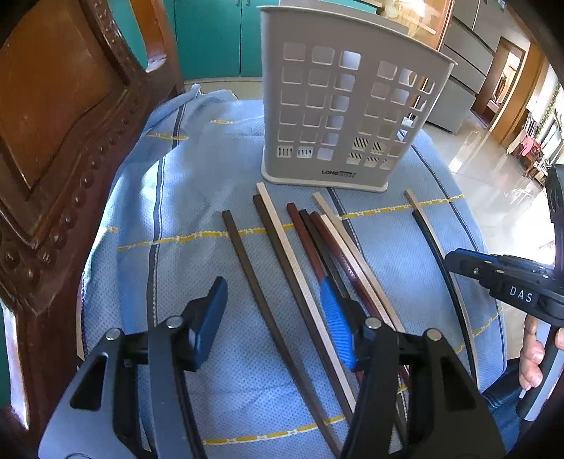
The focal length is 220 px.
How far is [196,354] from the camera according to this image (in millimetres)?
65

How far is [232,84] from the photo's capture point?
3.875 feet

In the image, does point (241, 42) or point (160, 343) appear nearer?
point (160, 343)

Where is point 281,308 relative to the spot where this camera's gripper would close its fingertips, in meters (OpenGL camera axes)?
(0.006, -0.020, -0.011)

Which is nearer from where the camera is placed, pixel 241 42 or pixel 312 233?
pixel 312 233

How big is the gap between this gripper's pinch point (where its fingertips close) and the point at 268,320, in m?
0.026

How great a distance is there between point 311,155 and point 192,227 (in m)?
0.113

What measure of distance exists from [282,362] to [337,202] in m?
0.143

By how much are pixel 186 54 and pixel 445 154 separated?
1892mm

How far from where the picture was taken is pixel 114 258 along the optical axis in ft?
0.395

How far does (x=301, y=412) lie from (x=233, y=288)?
0.329 feet

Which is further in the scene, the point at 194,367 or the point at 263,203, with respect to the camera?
the point at 263,203

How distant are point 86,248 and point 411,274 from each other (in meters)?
0.238

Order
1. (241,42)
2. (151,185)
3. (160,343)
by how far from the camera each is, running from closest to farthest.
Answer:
(160,343) → (151,185) → (241,42)

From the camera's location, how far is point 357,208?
0.630 feet

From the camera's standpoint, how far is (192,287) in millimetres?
141

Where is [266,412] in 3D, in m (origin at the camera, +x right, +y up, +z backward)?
(-0.004, -0.118, -0.102)

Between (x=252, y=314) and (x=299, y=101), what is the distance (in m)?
0.148

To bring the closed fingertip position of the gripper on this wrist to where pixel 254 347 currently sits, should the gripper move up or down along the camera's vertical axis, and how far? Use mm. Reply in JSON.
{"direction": "down", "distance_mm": 42}

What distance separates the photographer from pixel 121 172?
0.178 meters

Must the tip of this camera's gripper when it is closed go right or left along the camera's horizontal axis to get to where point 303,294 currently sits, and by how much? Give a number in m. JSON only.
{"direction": "right", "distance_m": 0.022}

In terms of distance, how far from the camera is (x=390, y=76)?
0.101 meters

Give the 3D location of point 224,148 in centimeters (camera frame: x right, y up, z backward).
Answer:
(-5.1, 8.4, -21.4)

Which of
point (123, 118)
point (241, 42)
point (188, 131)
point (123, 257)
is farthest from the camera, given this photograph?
point (241, 42)

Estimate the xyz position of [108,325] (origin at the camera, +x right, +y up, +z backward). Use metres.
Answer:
(-0.097, -0.057, -0.091)

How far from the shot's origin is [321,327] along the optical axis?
0.135 m

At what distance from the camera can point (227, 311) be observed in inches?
5.36
